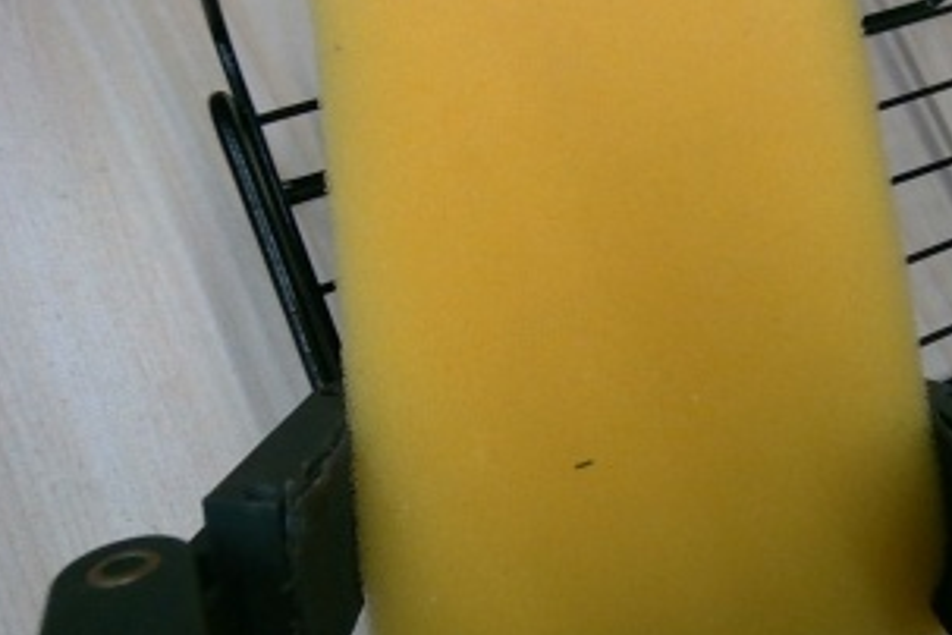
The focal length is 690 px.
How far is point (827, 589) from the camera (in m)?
0.08
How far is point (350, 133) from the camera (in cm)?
8.1
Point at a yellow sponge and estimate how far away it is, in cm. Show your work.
Location: (651, 510)
Opposite edges: (348, 360), (908, 312)
Size in pixels = √((908 − 348)² + (360 − 312)²) = 562 px
True size ≈ 6.7 cm
Distance from the camera = focal length × true size / size in pixels = 690 × 6.7 / 562 = 8.2 cm
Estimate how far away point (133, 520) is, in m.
0.14
